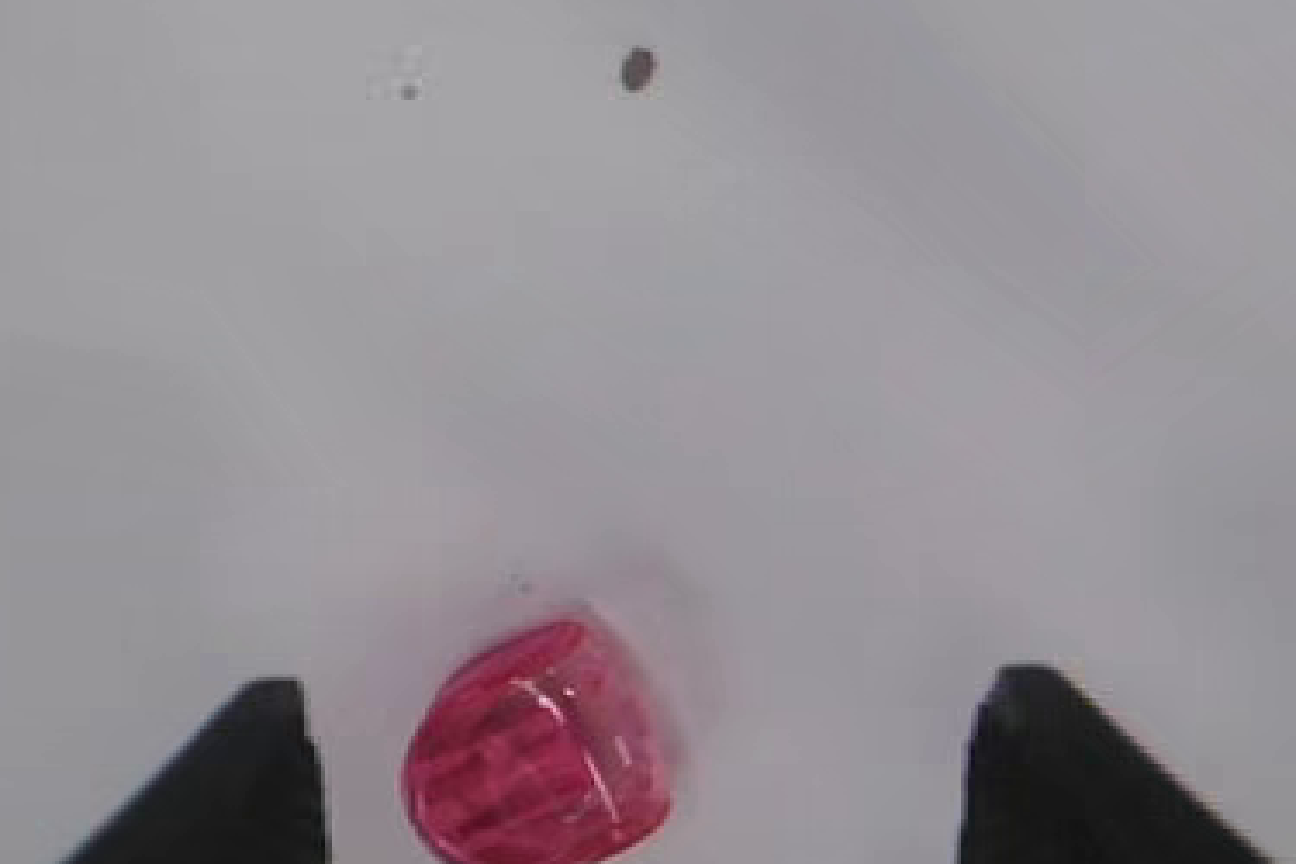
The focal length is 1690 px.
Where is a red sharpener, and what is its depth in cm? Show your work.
Pixel: (540, 755)
Endpoints: (409, 821), (654, 699)
Apparent span = √((654 - 409)² + (821 - 699)²) = 274 px
Real span ≈ 4.4 cm
Distance = focal length × real span / apparent span = 1690 × 4.4 / 274 = 27.1 cm
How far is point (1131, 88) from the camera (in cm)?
26.7
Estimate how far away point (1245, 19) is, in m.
0.264
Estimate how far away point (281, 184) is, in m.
0.280
